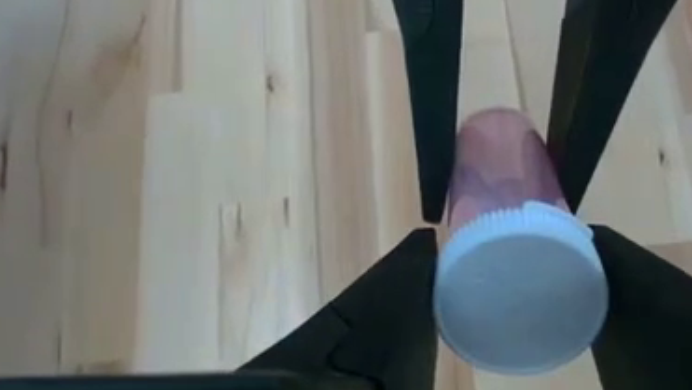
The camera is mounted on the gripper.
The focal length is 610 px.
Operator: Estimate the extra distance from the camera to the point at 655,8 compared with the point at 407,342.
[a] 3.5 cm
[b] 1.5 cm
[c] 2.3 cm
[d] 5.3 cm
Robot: [a] 3.5 cm
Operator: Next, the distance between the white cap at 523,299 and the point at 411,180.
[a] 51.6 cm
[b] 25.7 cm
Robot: [b] 25.7 cm
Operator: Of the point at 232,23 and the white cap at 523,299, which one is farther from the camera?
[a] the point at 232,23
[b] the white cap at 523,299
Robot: [a] the point at 232,23
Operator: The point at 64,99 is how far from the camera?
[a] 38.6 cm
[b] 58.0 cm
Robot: [a] 38.6 cm
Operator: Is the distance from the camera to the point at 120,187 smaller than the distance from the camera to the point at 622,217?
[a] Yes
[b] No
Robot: [b] No
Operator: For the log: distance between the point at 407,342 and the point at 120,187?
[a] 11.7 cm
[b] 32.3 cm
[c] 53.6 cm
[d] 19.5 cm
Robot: [b] 32.3 cm
